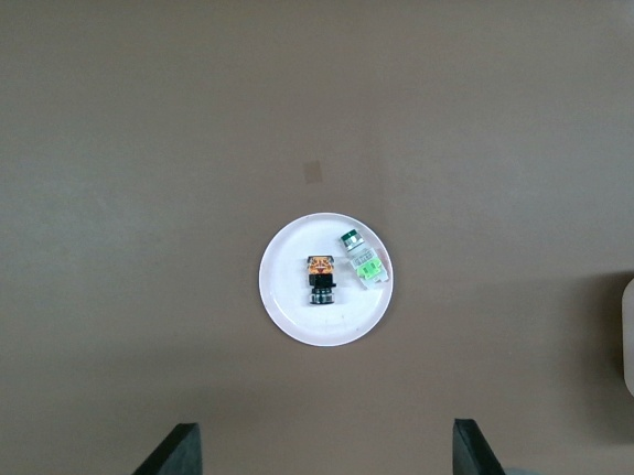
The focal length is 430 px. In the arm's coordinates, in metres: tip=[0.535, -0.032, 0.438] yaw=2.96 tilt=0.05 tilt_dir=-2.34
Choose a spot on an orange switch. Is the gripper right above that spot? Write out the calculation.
Orange switch: pixel (320, 278)
Going straight down, the gripper lands at: (341, 298)
Offset right in the image ≈ -0.027 m
Offset up in the image ≈ 0.032 m
Image right, in the arm's axes = (cos(yaw), sin(yaw)) = (cos(2.96), sin(2.96)) = (-0.984, 0.181)
Image up, in the arm's axes = (-sin(yaw), cos(yaw)) = (-0.181, -0.984)
Move = offset right × image right + offset up × image up = -0.027 × (-0.984, 0.181) + 0.032 × (-0.181, -0.984) = (0.021, -0.036) m
Target = tip + move = (0.535, -0.032) + (0.021, -0.036) = (0.556, -0.068) m
Distance to move = √(0.021² + (-0.036)²) = 0.042 m
Lined up (within 0.02 m)? 0.042 ≥ 0.02, so no
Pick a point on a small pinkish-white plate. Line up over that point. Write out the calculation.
Small pinkish-white plate: pixel (323, 330)
Going straight down, the gripper lands at: (341, 298)
Offset right in the image ≈ -0.026 m
Offset up in the image ≈ -0.043 m
Image right, in the arm's axes = (cos(yaw), sin(yaw)) = (cos(2.96), sin(2.96)) = (-0.984, 0.181)
Image up, in the arm's axes = (-sin(yaw), cos(yaw)) = (-0.181, -0.984)
Move = offset right × image right + offset up × image up = -0.026 × (-0.984, 0.181) + (-0.043) × (-0.181, -0.984) = (0.033, 0.038) m
Target = tip + move = (0.535, -0.032) + (0.033, 0.038) = (0.568, 0.006) m
Distance to move = √(0.033² + 0.038²) = 0.050 m
Already lined up (within 0.02 m)? 0.050 ≥ 0.02, so no
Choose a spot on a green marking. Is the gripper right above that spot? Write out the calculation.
Green marking: pixel (364, 260)
Going straight down, the gripper lands at: (341, 298)
Offset right in the image ≈ 0.033 m
Offset up in the image ≈ 0.055 m
Image right, in the arm's axes = (cos(yaw), sin(yaw)) = (cos(2.96), sin(2.96)) = (-0.984, 0.181)
Image up, in the arm's axes = (-sin(yaw), cos(yaw)) = (-0.181, -0.984)
Move = offset right × image right + offset up × image up = 0.033 × (-0.984, 0.181) + 0.055 × (-0.181, -0.984) = (-0.042, -0.048) m
Target = tip + move = (0.535, -0.032) + (-0.042, -0.048) = (0.493, -0.080) m
Distance to move = √((-0.042)² + (-0.048)²) = 0.064 m
Lined up (within 0.02 m)? 0.064 ≥ 0.02, so no
